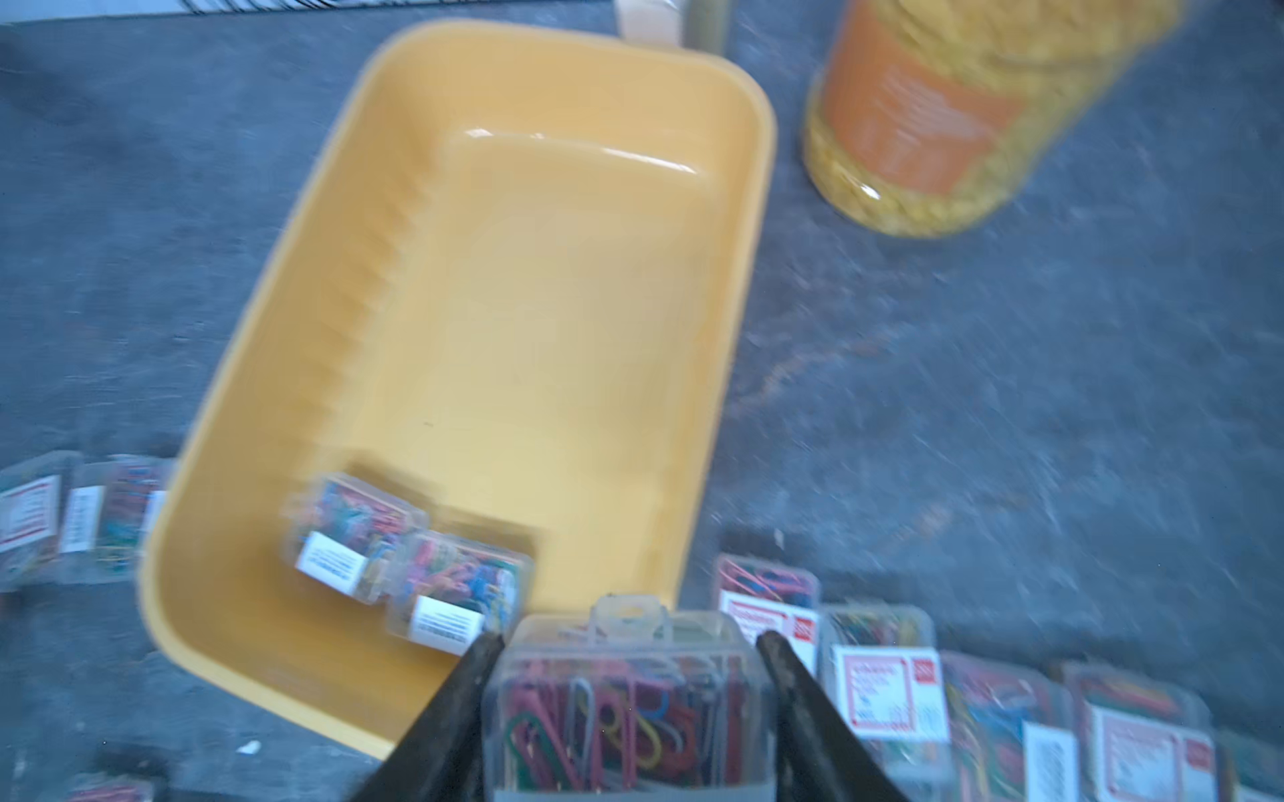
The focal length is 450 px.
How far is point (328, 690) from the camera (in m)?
0.204
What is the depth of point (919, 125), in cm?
21.6
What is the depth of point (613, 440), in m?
0.275
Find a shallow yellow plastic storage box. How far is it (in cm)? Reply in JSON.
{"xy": [528, 311], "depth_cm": 29.9}
